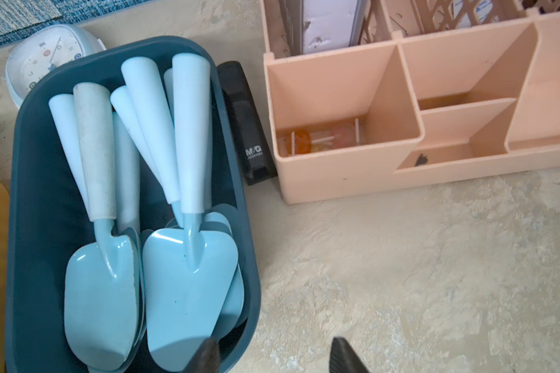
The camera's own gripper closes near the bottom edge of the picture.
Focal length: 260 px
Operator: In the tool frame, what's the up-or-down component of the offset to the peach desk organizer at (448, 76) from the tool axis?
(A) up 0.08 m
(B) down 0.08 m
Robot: (A)
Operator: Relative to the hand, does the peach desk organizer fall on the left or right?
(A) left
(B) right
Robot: (B)
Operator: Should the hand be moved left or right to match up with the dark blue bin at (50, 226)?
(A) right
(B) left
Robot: (B)
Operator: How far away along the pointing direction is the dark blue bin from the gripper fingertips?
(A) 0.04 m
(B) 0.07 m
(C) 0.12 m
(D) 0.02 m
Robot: (C)
